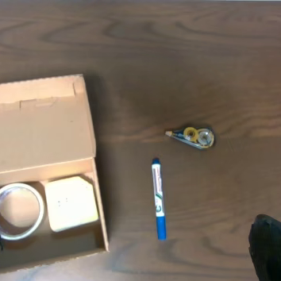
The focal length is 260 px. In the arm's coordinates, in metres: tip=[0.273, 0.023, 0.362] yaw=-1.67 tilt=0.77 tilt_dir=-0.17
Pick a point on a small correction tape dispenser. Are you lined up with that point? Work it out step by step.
Small correction tape dispenser: at (192, 138)
Spot straight below the gripper: (108, 232)
Gap right in the picture ~ 0.157 m
Gap up in the picture ~ 0.174 m
Picture right, in the arm's axes = (cos(yaw), sin(yaw)) = (cos(-1.67), sin(-1.67)) = (-0.099, -0.995)
Picture up, in the arm's axes = (-sin(yaw), cos(yaw)) = (0.995, -0.099)
Move = gap right * picture right + gap up * picture up = 0.157 * (-0.099, -0.995) + 0.174 * (0.995, -0.099) = (0.158, -0.173) m
New position = tip + move = (0.273, 0.023) + (0.158, -0.173) = (0.431, -0.150) m
Length of the move = sqrt(0.158**2 + (-0.173)**2) = 0.234 m
Lined up (within 0.02 m)? 0.234 >= 0.02, so no
